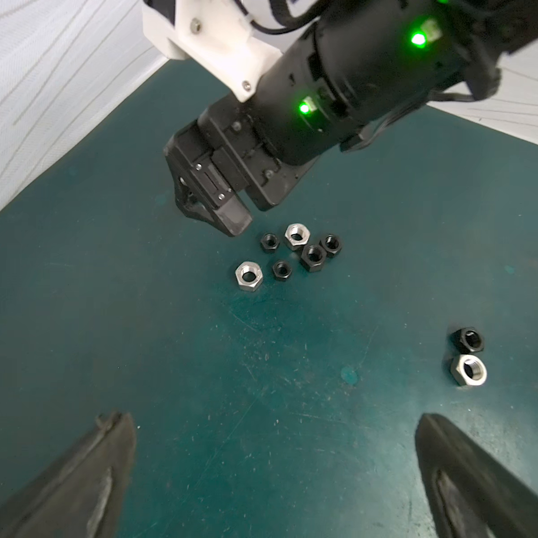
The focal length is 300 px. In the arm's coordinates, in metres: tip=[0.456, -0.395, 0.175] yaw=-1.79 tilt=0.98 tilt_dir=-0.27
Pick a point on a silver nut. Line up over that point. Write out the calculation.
Silver nut: at (296, 232)
Where the gripper would land: (262, 437)
Offset right in the image ≈ 0.032 m
Offset up in the image ≈ 0.173 m
Image right, in the arm's axes = (cos(yaw), sin(yaw)) = (cos(-1.79), sin(-1.79)) = (-0.217, -0.976)
Image up, in the arm's axes = (-sin(yaw), cos(yaw)) = (0.976, -0.217)
Move = offset right · image right + offset up · image up = 0.032 · (-0.217, -0.976) + 0.173 · (0.976, -0.217) = (0.162, -0.069) m
Target = tip + move = (0.456, -0.395) + (0.162, -0.069) = (0.618, -0.464) m
Distance to move = √(0.162² + (-0.069)²) = 0.176 m
Lined up before moving (within 0.02 m)? 0.176 ≥ 0.02, so no
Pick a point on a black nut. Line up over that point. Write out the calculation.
Black nut: at (314, 254)
Where the gripper would land: (262, 437)
Offset right in the image ≈ 0.049 m
Offset up in the image ≈ 0.150 m
Image right, in the arm's axes = (cos(yaw), sin(yaw)) = (cos(-1.79), sin(-1.79)) = (-0.217, -0.976)
Image up, in the arm's axes = (-sin(yaw), cos(yaw)) = (0.976, -0.217)
Move = offset right · image right + offset up · image up = 0.049 · (-0.217, -0.976) + 0.150 · (0.976, -0.217) = (0.136, -0.080) m
Target = tip + move = (0.456, -0.395) + (0.136, -0.080) = (0.592, -0.475) m
Distance to move = √(0.136² + (-0.080)²) = 0.158 m
Lined up before moving (within 0.02 m)? 0.158 ≥ 0.02, so no
